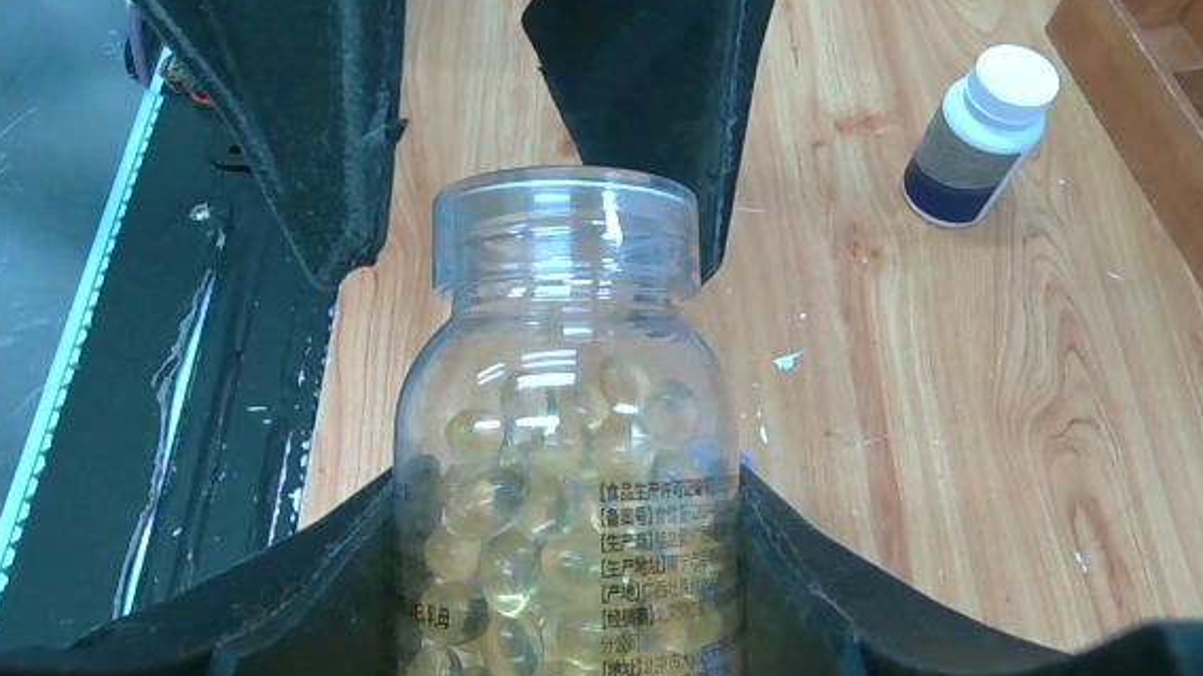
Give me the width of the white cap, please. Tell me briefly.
That'd be about 1.4 inches.
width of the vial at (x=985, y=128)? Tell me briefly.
About 1.9 inches across.
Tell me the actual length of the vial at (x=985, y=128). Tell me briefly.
About 3.7 inches.
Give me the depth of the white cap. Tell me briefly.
Looks like 14.9 inches.
